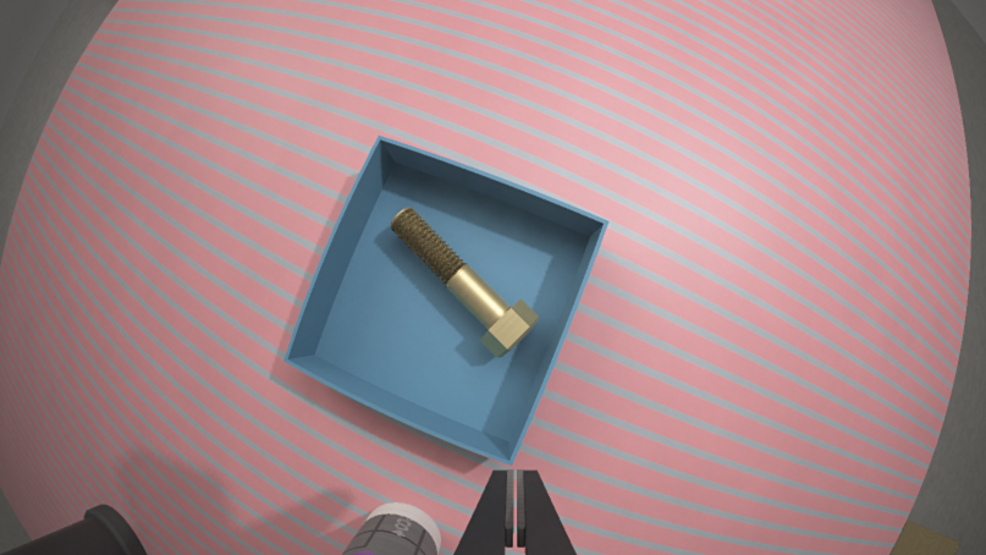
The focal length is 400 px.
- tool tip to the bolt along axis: 0.096m
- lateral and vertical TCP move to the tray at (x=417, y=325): 0.051m to the left / 0.020m up
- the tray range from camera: 0.205m
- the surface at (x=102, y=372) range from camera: 0.195m
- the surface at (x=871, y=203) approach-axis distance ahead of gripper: 0.138m
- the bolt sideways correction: 0.023m to the left
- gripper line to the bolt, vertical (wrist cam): 0.042m up
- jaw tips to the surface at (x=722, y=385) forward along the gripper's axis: 0.114m
